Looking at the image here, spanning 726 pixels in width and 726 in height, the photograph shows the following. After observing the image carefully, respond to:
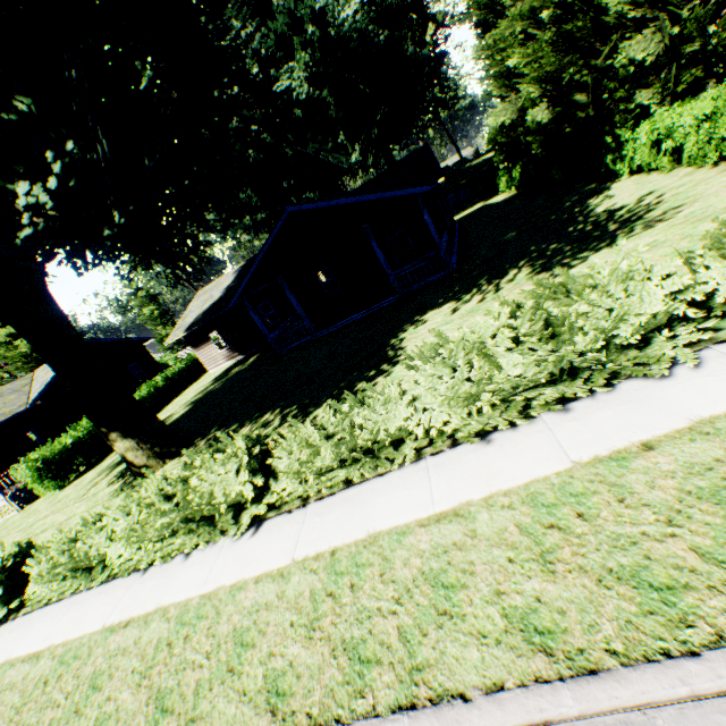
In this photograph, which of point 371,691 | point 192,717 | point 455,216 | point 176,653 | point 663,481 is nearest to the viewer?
point 371,691

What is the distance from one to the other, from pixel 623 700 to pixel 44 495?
26.7 meters

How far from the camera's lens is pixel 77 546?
787 cm

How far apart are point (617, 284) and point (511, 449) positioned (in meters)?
2.67

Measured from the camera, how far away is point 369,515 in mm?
5254

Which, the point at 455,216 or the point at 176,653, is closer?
the point at 176,653

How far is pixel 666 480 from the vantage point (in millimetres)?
3527

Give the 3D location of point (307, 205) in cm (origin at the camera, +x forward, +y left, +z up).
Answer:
(1535, 233, 664)

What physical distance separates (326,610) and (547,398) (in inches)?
151

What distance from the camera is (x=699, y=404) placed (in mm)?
4062

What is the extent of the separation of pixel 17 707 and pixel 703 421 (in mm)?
10238

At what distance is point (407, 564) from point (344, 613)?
88 cm

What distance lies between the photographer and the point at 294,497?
6.21 meters

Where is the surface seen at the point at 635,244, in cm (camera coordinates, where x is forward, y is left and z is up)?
(876, -658, 286)

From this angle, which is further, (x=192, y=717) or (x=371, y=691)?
(x=192, y=717)

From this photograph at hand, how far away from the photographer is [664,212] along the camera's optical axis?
9539mm

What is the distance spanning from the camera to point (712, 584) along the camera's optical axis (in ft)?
8.87

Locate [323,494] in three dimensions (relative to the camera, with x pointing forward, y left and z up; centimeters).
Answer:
(629, 68, -227)

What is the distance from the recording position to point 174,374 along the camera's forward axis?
28.1 meters

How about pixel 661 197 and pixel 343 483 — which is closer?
pixel 343 483

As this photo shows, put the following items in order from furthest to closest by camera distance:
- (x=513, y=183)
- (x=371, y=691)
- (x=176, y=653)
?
1. (x=513, y=183)
2. (x=176, y=653)
3. (x=371, y=691)

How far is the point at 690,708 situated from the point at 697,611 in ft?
1.95

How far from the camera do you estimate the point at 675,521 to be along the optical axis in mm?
3189
